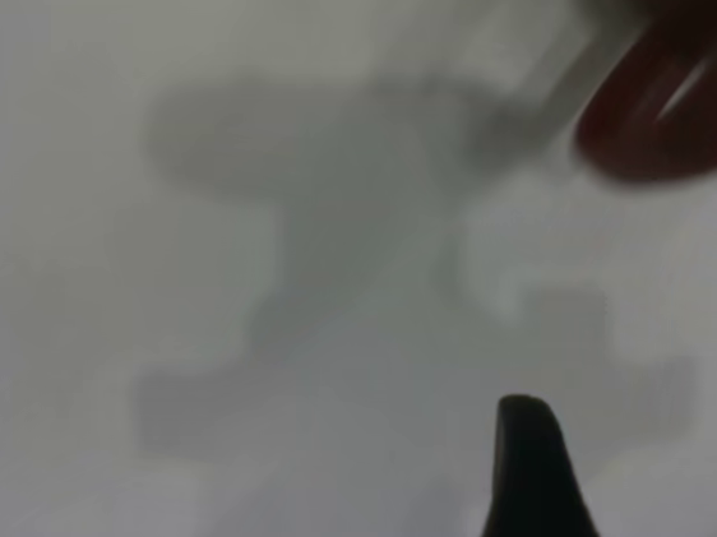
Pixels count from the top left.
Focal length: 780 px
**How far away from the viewer does the spot at (107, 41) sit? Reply in plain English.**
Roughly 217 mm from the viewpoint.

**depth of the spot at (217, 5)
Reply in plain English.**
Roughly 216 mm.

**How far into the scene is the spot at (703, 259), counting from the camera? Reply in plain English.**
Roughly 230 mm from the viewpoint.

**Could you work out the distance between the spot at (703, 259) and the spot at (274, 355)? Reply in plain English.**
Estimated: 131 mm.

**Compute the depth of the spot at (274, 355) in camera coordinates. Reply in plain English.**
Its depth is about 236 mm.

